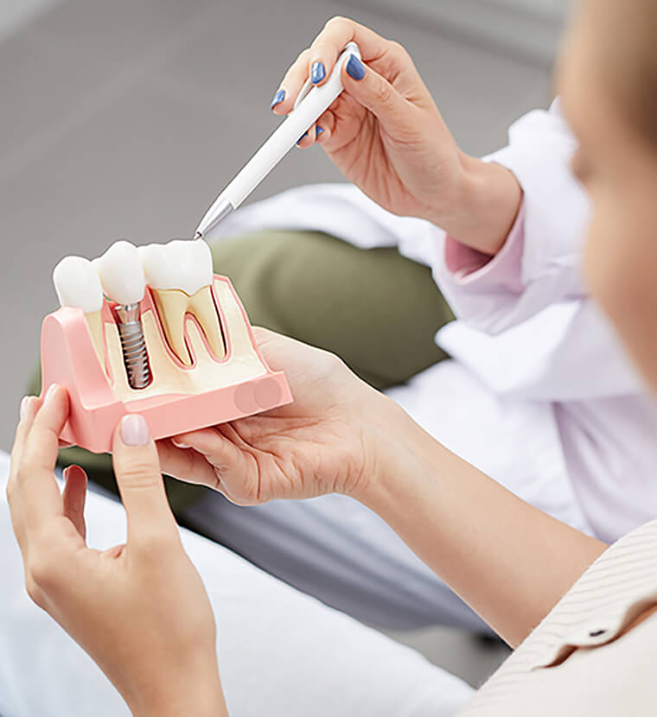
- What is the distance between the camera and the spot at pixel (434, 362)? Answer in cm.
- 103.2 cm.
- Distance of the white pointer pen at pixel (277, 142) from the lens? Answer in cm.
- 74.3 cm.
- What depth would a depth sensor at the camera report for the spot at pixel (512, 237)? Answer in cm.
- 92.1 cm.
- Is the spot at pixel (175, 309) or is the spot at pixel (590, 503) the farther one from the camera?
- The spot at pixel (590, 503).
